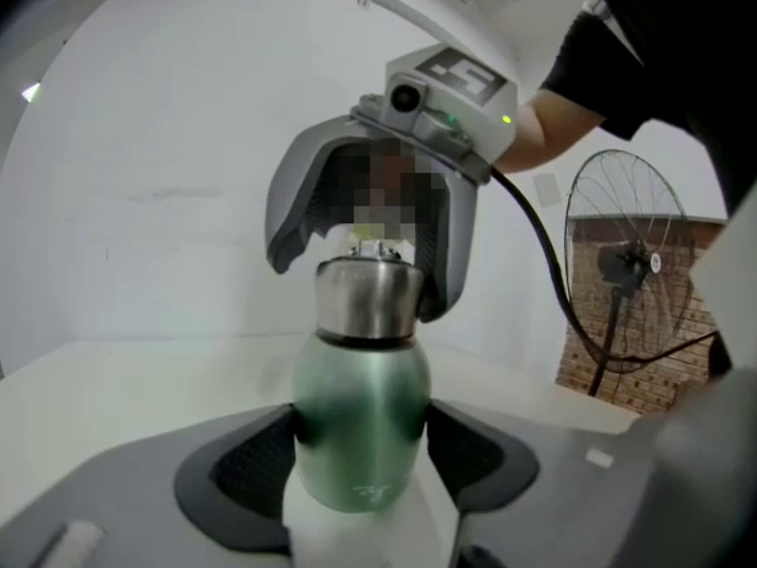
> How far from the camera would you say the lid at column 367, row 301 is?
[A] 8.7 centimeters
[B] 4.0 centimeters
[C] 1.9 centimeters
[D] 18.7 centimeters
A
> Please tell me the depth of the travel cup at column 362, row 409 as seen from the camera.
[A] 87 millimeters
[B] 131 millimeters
A
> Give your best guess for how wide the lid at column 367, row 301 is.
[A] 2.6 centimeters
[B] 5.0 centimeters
B
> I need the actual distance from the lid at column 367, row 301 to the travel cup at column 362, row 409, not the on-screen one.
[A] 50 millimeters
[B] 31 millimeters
A
